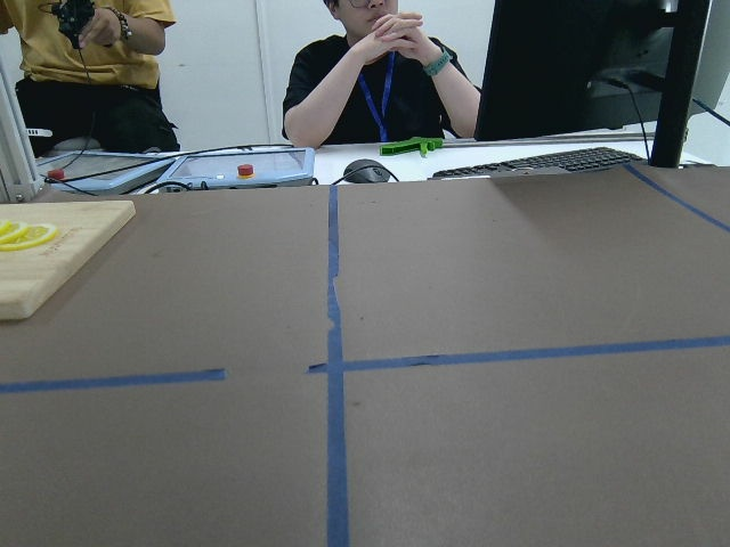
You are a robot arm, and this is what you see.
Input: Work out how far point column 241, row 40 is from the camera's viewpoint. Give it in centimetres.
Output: roughly 234.1 cm
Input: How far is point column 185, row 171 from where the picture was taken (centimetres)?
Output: roughly 105.9 cm
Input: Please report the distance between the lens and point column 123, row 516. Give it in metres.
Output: roughly 0.246 m
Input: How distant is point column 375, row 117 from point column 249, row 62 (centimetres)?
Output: roughly 128.7 cm
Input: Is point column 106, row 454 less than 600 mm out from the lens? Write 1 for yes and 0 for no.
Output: 1
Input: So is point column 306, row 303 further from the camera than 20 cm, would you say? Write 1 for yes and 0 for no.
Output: 1
